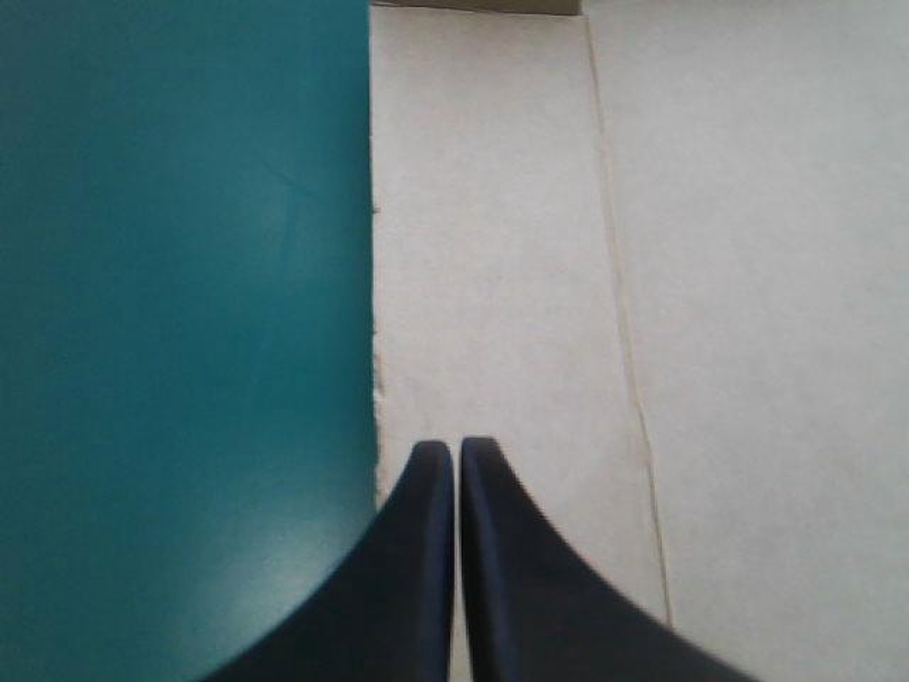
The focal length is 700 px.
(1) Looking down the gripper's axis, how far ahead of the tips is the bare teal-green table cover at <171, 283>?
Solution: In the gripper's forward direction, the gap from the tips to the bare teal-green table cover at <171, 283> measures 7.9 in.
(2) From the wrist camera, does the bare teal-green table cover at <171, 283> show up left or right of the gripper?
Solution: With the gripper as reference, the bare teal-green table cover at <171, 283> sits to the left.
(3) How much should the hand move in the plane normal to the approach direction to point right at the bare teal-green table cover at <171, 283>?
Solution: The sideways and vertical offset from the gripper's axis to the bare teal-green table cover at <171, 283> is 4.9 in to the left and 1.2 in down.
